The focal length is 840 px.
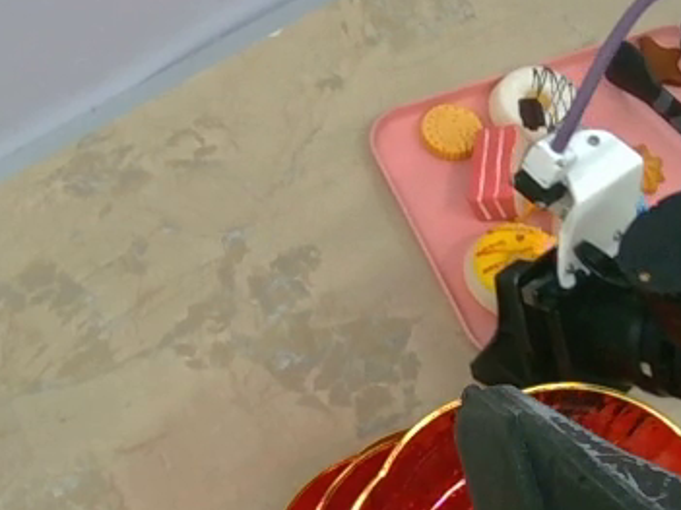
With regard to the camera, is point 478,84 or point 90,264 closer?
point 90,264

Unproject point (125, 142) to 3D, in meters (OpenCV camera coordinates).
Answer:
(-0.168, -0.087, 0.634)

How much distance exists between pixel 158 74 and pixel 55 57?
0.296 ft

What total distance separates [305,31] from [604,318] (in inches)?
14.77

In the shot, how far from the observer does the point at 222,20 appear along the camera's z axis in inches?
27.31

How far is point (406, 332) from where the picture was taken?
58.2 centimetres

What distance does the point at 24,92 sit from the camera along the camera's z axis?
1.996ft

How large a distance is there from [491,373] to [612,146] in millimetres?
159

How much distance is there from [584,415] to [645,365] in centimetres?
13.0

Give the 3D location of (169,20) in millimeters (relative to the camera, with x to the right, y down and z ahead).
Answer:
(-138, -187, 658)

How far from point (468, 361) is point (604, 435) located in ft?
0.867

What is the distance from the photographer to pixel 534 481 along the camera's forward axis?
0.386 ft

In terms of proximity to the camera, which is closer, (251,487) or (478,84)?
(251,487)

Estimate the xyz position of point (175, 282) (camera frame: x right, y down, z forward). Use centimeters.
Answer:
(-11.8, 1.9, 58.4)

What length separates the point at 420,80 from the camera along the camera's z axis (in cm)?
68.4

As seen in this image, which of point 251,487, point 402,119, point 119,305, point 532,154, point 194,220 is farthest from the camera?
point 402,119

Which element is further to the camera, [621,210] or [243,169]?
[243,169]

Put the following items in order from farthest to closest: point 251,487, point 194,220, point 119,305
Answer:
point 194,220 > point 119,305 > point 251,487

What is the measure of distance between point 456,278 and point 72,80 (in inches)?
12.93

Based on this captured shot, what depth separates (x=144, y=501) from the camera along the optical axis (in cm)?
51.4

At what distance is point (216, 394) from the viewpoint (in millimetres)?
550

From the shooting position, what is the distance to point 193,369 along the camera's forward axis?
0.556 metres

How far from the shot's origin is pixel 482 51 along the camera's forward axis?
70.3 centimetres
